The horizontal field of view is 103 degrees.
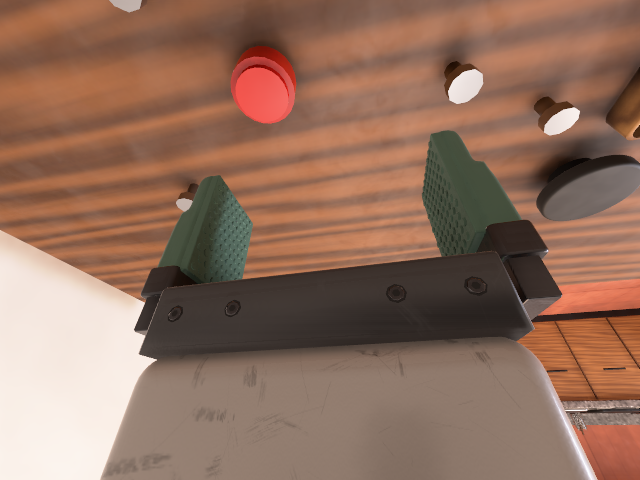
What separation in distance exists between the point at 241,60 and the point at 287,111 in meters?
0.049

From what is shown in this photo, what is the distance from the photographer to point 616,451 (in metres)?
2.863

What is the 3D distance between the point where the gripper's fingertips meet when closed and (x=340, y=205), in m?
0.233

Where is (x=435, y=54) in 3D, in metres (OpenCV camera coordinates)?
(0.097, -0.155, 0.214)

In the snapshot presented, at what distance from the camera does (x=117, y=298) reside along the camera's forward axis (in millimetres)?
733

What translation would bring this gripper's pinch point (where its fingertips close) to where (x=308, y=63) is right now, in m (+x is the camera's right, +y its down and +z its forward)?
(-0.013, -0.124, 0.090)

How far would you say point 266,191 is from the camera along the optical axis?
338 millimetres

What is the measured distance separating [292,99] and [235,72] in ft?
0.154

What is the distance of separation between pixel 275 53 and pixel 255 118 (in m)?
0.051

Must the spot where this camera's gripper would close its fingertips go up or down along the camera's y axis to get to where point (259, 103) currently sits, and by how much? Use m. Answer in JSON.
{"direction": "up", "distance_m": 0.086}

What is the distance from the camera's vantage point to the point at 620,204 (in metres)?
0.360

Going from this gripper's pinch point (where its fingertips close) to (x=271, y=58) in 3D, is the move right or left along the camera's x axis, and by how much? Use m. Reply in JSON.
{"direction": "left", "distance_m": 0.040}

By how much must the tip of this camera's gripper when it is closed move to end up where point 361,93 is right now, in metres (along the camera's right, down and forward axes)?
(0.036, -0.110, 0.110)

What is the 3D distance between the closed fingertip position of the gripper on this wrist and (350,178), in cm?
20.2

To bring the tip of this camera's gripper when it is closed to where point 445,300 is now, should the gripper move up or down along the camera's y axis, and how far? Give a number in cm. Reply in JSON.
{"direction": "down", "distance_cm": 4.1}

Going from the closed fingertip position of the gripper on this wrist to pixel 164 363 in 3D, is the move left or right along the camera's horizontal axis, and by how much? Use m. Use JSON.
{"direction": "left", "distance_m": 0.043}

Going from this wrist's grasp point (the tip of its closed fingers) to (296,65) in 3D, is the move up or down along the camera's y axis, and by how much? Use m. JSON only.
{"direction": "up", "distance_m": 0.123}

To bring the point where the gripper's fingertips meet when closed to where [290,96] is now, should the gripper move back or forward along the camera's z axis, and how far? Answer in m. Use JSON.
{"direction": "forward", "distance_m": 0.084}

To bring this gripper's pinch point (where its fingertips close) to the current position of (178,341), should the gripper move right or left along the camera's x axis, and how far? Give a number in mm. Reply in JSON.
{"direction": "left", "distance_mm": 40}

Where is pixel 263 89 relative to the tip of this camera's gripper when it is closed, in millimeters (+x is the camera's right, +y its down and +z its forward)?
(-48, -92, 74)
